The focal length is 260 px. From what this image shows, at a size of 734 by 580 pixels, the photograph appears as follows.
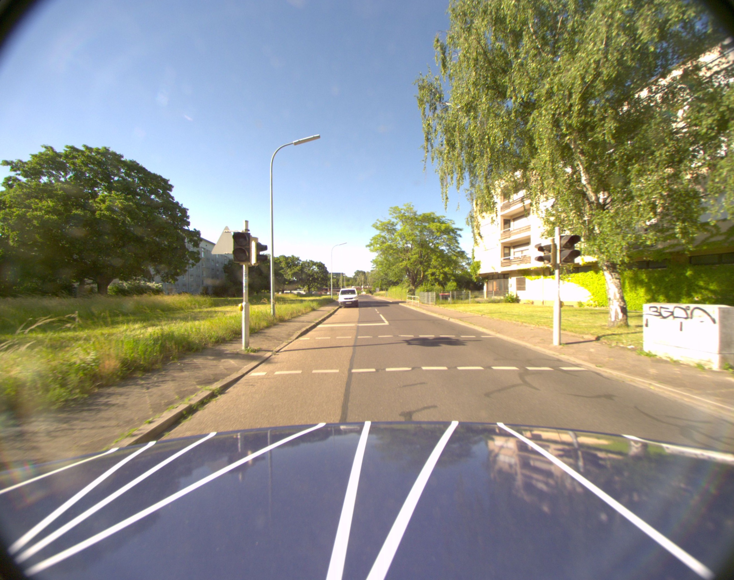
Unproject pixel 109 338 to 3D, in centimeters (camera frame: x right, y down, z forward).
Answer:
(-750, 133, 746)

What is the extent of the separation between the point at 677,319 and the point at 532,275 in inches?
822

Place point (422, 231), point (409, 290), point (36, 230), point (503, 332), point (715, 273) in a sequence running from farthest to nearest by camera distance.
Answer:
point (409, 290)
point (422, 231)
point (36, 230)
point (715, 273)
point (503, 332)

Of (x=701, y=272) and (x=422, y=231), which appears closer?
(x=701, y=272)

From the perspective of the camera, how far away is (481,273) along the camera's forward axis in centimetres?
2945

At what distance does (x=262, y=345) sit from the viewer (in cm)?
789

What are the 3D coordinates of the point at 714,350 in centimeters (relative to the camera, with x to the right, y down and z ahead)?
(621, 104, 463)

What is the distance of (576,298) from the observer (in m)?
19.8

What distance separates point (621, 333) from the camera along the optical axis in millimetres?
8166

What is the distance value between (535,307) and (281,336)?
63.9 ft

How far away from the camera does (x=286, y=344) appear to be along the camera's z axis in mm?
8243

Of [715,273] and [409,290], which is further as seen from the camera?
[409,290]

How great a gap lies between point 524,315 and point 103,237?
32298 millimetres

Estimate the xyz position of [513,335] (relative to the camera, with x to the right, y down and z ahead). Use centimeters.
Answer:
(535, 156, 948)

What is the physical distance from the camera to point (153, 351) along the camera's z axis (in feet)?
18.5

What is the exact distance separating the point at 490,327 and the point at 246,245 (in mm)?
10224

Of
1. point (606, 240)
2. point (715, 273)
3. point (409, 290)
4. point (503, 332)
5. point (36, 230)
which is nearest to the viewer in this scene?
point (606, 240)

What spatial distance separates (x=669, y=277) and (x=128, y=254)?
38.9 m

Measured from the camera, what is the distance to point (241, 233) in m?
6.45

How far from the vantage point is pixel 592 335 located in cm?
834

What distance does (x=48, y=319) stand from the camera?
33.4ft

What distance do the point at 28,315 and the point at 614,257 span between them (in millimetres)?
20327

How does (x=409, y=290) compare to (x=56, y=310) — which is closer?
(x=56, y=310)
